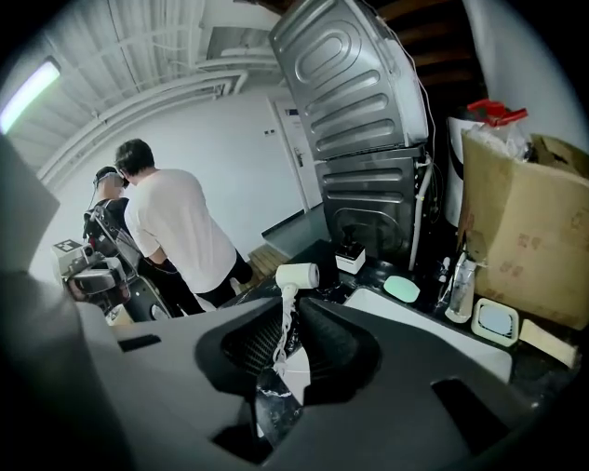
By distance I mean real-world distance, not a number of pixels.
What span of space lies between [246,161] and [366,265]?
210.7 cm

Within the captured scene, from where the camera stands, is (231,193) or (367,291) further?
(231,193)

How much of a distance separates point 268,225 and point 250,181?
2.479ft

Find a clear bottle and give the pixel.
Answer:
(460, 289)

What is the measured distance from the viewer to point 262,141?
1907mm

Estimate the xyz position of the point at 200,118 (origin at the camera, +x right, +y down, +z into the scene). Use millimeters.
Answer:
(-1293, -1600, 1360)

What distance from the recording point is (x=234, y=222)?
2026mm

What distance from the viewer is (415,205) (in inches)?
17.63

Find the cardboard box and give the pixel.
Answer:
(529, 231)

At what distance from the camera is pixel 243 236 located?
2136 millimetres

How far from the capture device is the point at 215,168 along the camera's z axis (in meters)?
1.69

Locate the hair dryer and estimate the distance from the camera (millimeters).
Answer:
(299,275), 384 millimeters

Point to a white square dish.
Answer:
(493, 321)

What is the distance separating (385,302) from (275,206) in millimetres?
2175

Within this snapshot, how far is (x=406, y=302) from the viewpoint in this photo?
0.26 meters

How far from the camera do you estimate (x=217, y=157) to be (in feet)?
5.44

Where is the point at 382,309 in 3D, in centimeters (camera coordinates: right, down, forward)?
(21.2, 17.9, 28.4)

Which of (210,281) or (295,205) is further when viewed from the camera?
(295,205)

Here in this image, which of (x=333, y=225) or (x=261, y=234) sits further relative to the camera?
(x=261, y=234)

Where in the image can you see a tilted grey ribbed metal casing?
(356, 87)

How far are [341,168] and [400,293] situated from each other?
0.58m

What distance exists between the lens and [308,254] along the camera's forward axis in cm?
56.3
